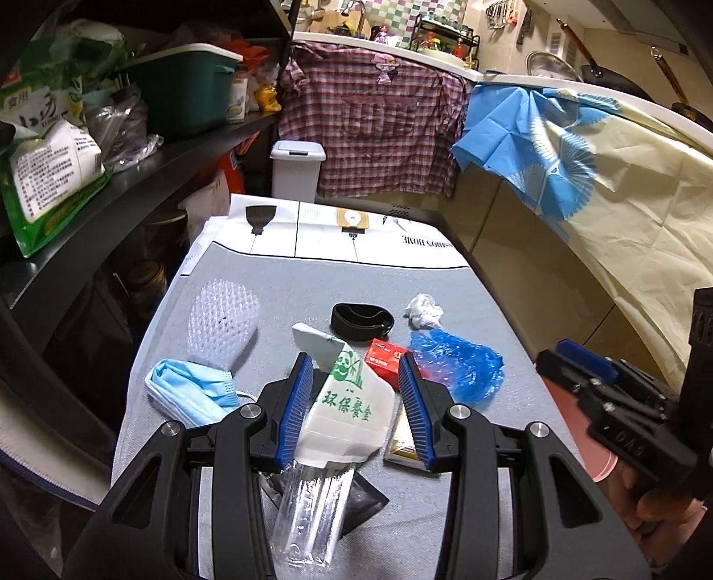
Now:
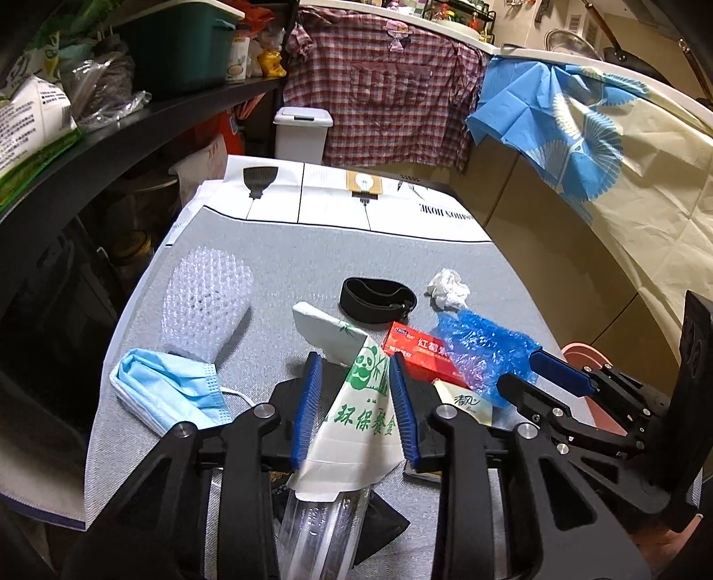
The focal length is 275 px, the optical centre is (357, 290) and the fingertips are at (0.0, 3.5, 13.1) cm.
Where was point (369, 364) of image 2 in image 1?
[347, 363]
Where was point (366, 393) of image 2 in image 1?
[346, 384]
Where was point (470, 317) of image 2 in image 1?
[440, 334]
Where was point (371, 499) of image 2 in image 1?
[355, 478]
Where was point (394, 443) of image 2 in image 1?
[372, 429]
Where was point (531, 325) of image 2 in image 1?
[500, 338]
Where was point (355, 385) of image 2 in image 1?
[337, 377]
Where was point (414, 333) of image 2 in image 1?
[390, 347]
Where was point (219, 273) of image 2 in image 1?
[233, 300]
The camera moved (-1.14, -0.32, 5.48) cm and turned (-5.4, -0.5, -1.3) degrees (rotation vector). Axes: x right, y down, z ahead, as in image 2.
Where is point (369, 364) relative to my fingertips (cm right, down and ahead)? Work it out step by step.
In image 1: (347, 363)
Lens distortion: small
With the camera's turn undone = (347, 363) rotated by (5.4, 0.5, 1.3) degrees = (348, 336)
Parallax in y = 336 − 364 = -28 px
Pixels from centre = 336 − 290 = 46 px
Depth = (focal length × move down − pixels from centre × move ahead) / parallax = (275 × (-0.32) − 46 × 5.48) / (-28) = (-88 − 252.08) / (-28) = -340.08 / (-28) = 12.1 cm
Right of the camera = (x − centre x) × depth / focal length = (369 − 357) × 12.1 / 275 = 0.5 cm
Down from the camera = (y − centre y) × depth / focal length = (364 − 290) × 12.1 / 275 = 3.3 cm
Offset = (right, down, depth) − fingertips = (0.5, 3.3, 12.1) − (0.0, 3.5, 13.1) = (0.5, -0.2, -1.0) cm
Between the fingers? yes
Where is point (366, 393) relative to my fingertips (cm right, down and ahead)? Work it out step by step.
In image 1: (346, 384)
Lens distortion: small
With the camera's turn undone = (346, 384) rotated by (5.4, 0.5, 1.3) degrees = (347, 356)
Parallax in y = 356 − 393 = -37 px
Pixels from centre = 356 − 290 = 66 px
Depth = (focal length × move down − pixels from centre × move ahead) / parallax = (275 × (-0.32) − 66 × 5.48) / (-37) = (-88 − 361.68) / (-37) = -449.68 / (-37) = 12.2 cm
Right of the camera ≈ 0.5 cm
Down from the camera ≈ 4.8 cm
Offset = (right, down, depth) − fingertips = (0.5, 4.8, 12.2) − (0.0, 3.5, 13.1) = (0.5, 1.3, -0.9) cm
Between the fingers? maybe
